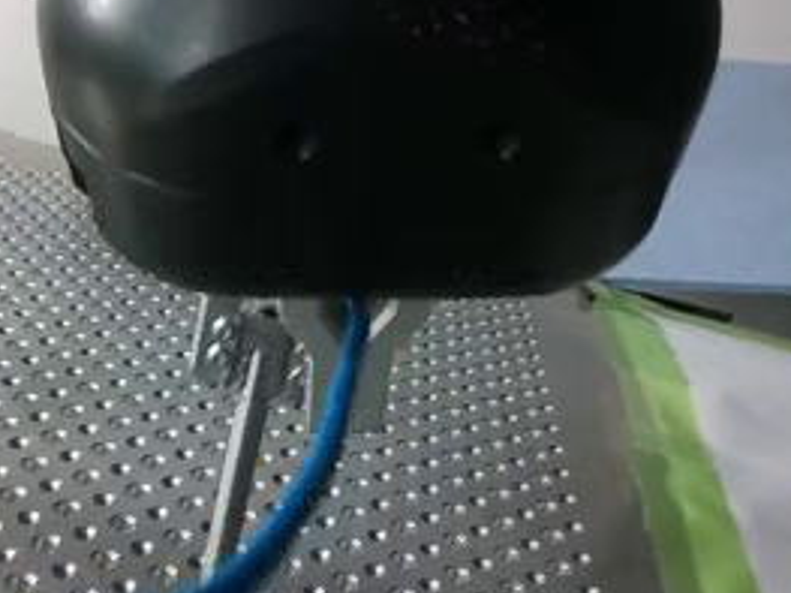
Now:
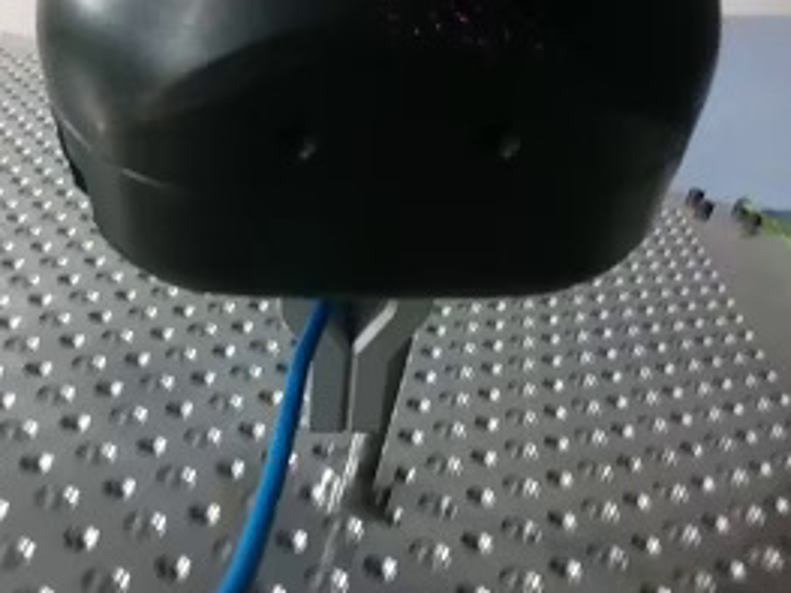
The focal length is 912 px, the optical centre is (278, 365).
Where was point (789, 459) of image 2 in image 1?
out of view
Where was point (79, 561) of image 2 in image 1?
out of view
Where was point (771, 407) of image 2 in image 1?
[562, 539]
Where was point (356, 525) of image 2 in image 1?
out of view
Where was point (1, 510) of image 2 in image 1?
out of view
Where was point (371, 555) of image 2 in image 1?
out of view
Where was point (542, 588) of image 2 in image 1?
out of view
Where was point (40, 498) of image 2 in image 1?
out of view
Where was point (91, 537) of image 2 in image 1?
out of view
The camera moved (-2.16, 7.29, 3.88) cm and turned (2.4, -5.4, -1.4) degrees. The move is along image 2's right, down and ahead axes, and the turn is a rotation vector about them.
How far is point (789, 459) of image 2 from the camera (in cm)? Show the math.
In image 1: out of view, so can't triangulate
Depth by eye ≈ 27.7 cm
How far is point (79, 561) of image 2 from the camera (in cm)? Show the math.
In image 1: out of view, so can't triangulate
Depth by eye ≈ 17.9 cm
